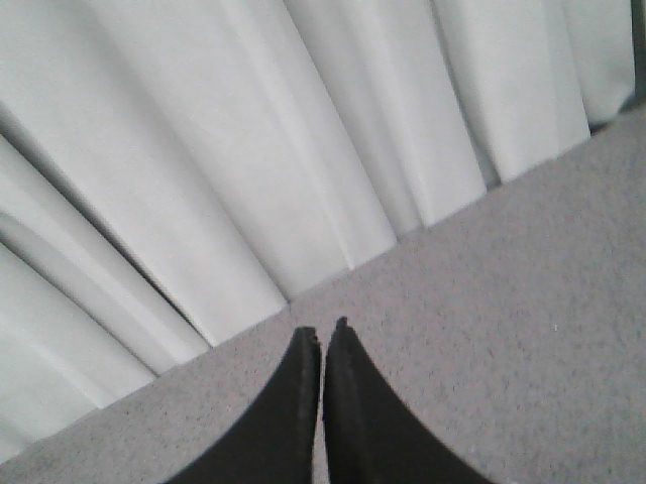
The depth of the surface at (445, 34) is 53.5 centimeters.
The distance separating the surface at (10, 22) and the surface at (445, 34) is roughly 40.1 centimeters.
In this image, the depth of the surface at (320, 323) is roughly 57.9 centimeters.
The z-distance from the camera to the surface at (10, 22) is 37.1 centimeters.
